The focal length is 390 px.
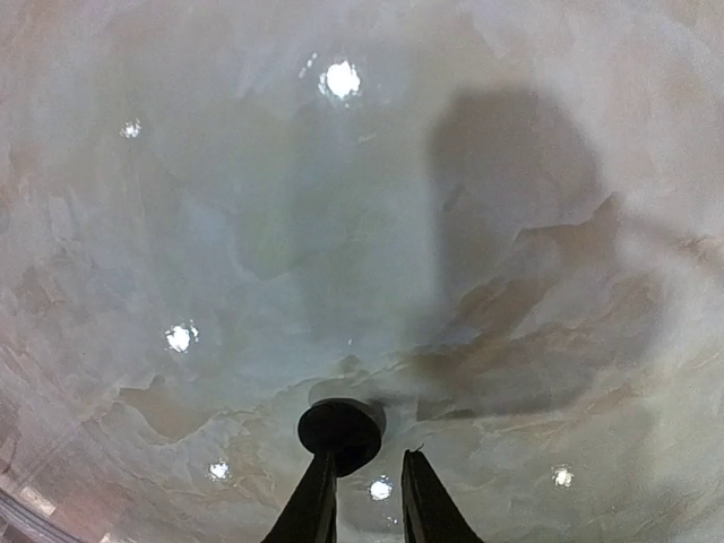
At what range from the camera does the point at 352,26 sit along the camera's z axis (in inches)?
2.92

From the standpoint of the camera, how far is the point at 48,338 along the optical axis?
12.6cm

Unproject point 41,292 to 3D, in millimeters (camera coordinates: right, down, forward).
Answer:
(-130, 9, 118)

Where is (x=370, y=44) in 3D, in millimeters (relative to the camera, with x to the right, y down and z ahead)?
(1, -50, 75)

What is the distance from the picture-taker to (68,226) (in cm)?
10.4

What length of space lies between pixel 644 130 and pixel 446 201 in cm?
5.3

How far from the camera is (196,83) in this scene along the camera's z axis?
8.3 centimetres

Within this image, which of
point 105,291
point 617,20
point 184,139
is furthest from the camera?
point 105,291

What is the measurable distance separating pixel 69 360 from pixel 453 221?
0.16 meters

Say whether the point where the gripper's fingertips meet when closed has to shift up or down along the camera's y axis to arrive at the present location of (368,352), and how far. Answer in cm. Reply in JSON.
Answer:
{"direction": "up", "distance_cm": 3.1}

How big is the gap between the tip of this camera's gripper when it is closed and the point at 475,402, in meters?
0.04

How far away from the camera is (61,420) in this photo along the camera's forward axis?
14.7 cm

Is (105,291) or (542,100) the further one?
(105,291)

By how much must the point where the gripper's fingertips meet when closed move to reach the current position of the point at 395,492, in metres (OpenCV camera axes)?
(0.010, 0.026, 0.028)

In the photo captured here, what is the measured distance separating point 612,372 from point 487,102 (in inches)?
3.24

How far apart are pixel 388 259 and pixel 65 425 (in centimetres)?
19.2

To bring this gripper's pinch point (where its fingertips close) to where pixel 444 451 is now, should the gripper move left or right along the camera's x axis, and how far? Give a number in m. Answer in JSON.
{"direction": "right", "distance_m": 0.024}

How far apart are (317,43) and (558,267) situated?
0.254ft

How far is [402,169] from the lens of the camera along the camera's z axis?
0.276 ft

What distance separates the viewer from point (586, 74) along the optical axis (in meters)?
0.07

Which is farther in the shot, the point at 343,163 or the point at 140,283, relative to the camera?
the point at 140,283

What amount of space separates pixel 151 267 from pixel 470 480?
12.3 cm

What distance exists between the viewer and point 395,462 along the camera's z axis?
115mm

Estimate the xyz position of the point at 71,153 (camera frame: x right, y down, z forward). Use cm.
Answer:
(-9.3, -3.7, 9.5)

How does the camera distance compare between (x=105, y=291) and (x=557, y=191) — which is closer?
(x=557, y=191)

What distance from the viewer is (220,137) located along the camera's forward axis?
0.09 m

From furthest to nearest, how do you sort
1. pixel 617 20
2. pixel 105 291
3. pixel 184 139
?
pixel 105 291 > pixel 184 139 > pixel 617 20
